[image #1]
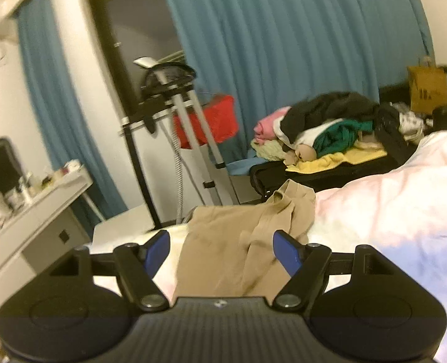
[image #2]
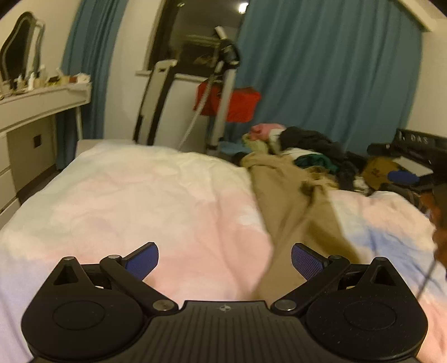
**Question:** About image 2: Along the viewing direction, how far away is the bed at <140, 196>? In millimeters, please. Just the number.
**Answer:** 338

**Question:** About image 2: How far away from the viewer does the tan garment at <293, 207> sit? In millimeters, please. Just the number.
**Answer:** 403

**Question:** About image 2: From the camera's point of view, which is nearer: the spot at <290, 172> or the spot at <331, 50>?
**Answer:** spot at <290, 172>

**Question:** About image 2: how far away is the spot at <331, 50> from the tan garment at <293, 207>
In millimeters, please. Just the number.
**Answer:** 1507

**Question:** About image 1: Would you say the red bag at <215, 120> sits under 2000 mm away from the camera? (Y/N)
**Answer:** Y

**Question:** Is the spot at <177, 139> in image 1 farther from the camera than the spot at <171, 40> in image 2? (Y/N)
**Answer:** N

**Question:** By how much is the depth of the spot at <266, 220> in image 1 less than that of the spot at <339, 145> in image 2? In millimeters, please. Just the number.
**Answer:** 763

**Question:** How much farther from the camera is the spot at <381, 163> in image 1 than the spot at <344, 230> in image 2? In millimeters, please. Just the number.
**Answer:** 373

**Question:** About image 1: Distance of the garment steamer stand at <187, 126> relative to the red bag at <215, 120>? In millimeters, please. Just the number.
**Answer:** 196

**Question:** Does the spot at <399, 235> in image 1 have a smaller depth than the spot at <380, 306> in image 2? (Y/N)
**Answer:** N

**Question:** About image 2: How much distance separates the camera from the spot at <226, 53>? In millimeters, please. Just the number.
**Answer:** 724

